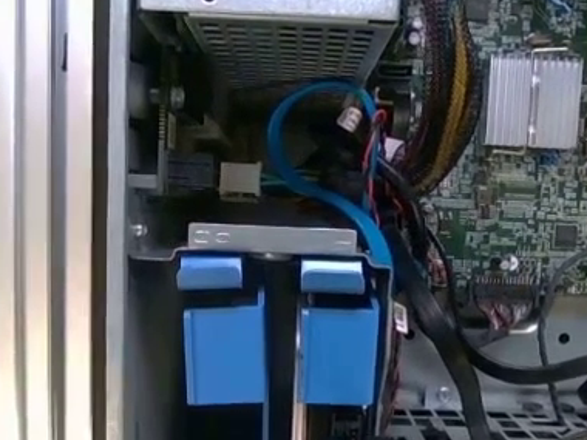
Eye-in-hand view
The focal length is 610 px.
<question>I'd like the distance from the camera to the spot at (206, 371).</question>
<answer>The depth of the spot at (206, 371) is 16.0 centimeters.</answer>
<question>Distance of the spot at (192, 283) from the lens?</question>
<answer>The spot at (192, 283) sits 15.6 centimeters from the camera.</answer>
<question>The spot at (175, 193) or the spot at (464, 294), farther from camera?</question>
<answer>Of the spot at (175, 193) and the spot at (464, 294), the one farther from the camera is the spot at (464, 294).</answer>
<question>closer to camera: the spot at (527, 437) or the spot at (10, 232)?</question>
<answer>Between the spot at (527, 437) and the spot at (10, 232), the lens is nearest to the spot at (527, 437).</answer>
<question>What's the depth to the spot at (515, 118)?</question>
<answer>The camera's distance to the spot at (515, 118) comes out to 28.7 centimeters.</answer>
<question>What's the as-the-crow-flies distance from the spot at (10, 232) to the spot at (206, 371)?</question>
<answer>The direct distance between the spot at (10, 232) and the spot at (206, 371) works out to 20.2 centimeters.</answer>
<question>How far do you reckon the spot at (464, 294) is from the spot at (192, 283)?</question>
<answer>The distance separating the spot at (464, 294) and the spot at (192, 283) is roughly 17.9 centimeters.</answer>
<question>Estimate the real-world distance between the spot at (527, 437) and the spot at (175, 193).</question>
<answer>The distance from the spot at (527, 437) to the spot at (175, 193) is 19.8 centimeters.</answer>
